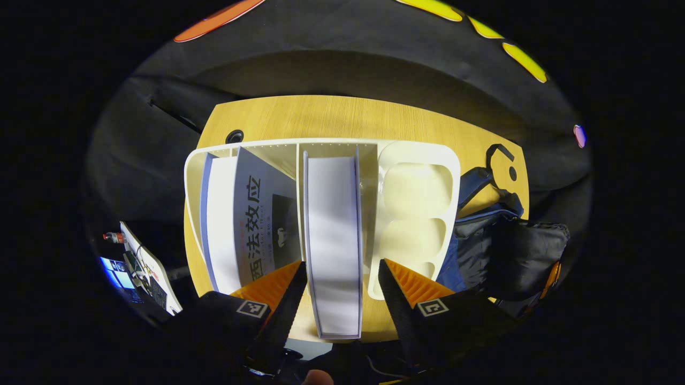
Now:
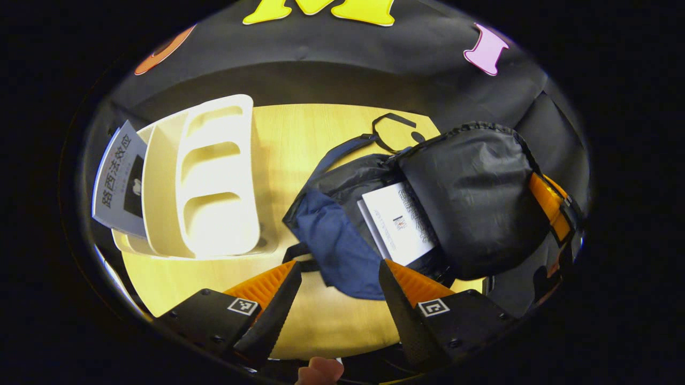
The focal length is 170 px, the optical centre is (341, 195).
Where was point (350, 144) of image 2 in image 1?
[475, 183]
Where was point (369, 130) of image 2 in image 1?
[484, 161]
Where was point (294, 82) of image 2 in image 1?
[440, 92]
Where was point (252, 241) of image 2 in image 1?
hidden
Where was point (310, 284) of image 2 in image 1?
hidden
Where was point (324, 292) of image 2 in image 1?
hidden
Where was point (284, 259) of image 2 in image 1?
hidden
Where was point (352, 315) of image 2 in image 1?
hidden
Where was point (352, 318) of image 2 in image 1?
hidden
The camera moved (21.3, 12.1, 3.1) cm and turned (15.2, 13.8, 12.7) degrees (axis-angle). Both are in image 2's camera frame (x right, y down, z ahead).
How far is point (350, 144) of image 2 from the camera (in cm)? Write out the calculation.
Match in image 1: (475, 183)
Lens distortion: too large to triangulate
Depth: about 36.3 cm
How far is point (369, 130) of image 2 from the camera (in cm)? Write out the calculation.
Match in image 1: (484, 161)
Lens distortion: too large to triangulate
Depth: about 44.5 cm
